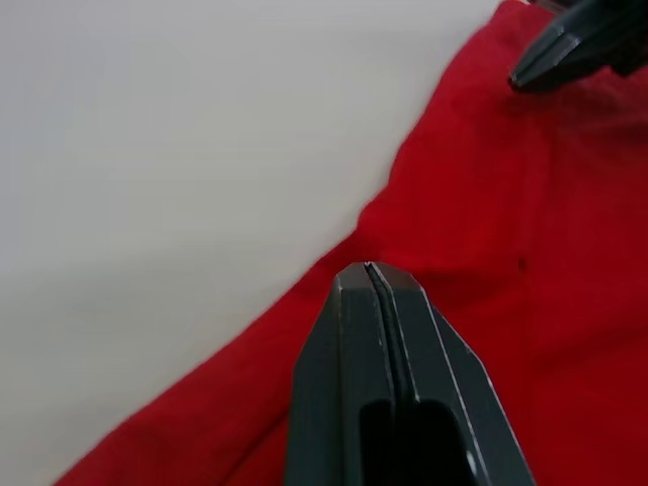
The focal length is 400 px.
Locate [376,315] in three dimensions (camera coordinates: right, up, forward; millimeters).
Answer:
(9, -13, 68)

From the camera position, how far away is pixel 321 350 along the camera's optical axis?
0.06 m

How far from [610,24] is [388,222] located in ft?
0.53

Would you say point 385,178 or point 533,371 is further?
point 385,178

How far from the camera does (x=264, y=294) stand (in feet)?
0.43

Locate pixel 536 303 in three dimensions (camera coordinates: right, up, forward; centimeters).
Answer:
(6.7, -2.0, 12.5)

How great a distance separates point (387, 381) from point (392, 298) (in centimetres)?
1.7

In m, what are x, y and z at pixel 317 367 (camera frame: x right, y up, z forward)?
(-0.001, -0.019, 0.062)

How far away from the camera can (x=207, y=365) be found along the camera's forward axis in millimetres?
109

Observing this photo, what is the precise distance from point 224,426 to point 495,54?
10.38 inches

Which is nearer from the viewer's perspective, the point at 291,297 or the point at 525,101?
the point at 291,297

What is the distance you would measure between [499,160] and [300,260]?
10.2cm

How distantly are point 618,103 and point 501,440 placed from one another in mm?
234

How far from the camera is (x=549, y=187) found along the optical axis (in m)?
0.17

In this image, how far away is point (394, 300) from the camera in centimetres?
7.1

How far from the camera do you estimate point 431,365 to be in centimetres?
6.0

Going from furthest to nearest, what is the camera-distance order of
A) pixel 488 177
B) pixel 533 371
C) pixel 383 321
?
pixel 488 177
pixel 533 371
pixel 383 321

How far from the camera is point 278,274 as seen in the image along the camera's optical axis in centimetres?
13.6

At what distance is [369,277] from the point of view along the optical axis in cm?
8.1

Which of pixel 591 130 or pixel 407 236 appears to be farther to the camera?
pixel 591 130

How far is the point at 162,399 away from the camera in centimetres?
9.9

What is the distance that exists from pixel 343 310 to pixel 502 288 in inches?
3.16

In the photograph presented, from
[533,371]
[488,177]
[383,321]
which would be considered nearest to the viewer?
[383,321]
